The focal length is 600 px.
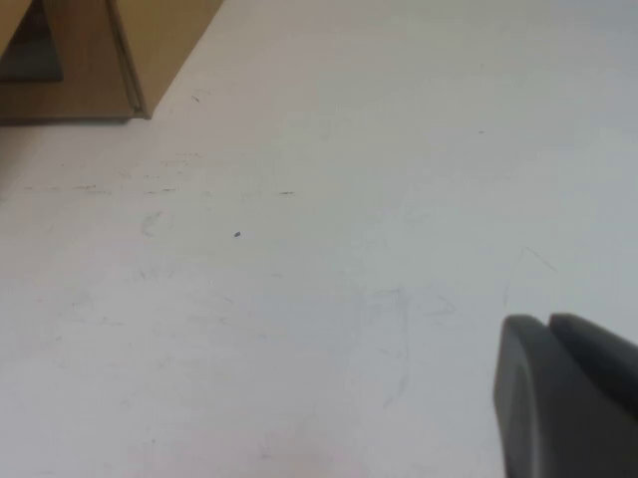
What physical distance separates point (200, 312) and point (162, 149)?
6.85 inches

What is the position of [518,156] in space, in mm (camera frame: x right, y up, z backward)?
(137, 63, -397)

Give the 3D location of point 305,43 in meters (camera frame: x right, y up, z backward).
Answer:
(-0.004, 0.197, -0.567)

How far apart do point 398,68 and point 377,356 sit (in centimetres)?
31.2

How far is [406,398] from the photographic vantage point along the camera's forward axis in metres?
0.262

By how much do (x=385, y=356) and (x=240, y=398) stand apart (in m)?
0.069

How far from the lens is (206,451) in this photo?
0.823 feet

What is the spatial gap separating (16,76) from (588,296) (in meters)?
0.419

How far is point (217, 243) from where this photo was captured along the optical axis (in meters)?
0.353

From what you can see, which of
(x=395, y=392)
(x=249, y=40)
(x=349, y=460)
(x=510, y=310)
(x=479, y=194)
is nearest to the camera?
(x=349, y=460)

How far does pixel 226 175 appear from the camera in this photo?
16.04 inches

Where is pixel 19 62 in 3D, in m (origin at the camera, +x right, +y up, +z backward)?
(-0.214, 0.140, -0.447)

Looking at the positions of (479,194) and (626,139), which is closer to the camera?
(479,194)

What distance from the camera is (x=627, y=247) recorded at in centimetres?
32.3

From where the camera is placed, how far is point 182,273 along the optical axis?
336 millimetres

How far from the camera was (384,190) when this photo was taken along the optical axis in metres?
0.380

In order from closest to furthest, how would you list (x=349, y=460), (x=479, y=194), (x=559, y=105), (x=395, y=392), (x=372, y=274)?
(x=349, y=460)
(x=395, y=392)
(x=372, y=274)
(x=479, y=194)
(x=559, y=105)

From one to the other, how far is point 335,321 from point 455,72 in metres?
0.290

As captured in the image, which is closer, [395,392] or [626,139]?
[395,392]

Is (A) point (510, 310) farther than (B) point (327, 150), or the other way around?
(B) point (327, 150)

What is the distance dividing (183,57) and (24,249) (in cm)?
26.1

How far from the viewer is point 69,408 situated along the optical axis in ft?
0.895

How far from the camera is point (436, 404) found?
0.259 metres
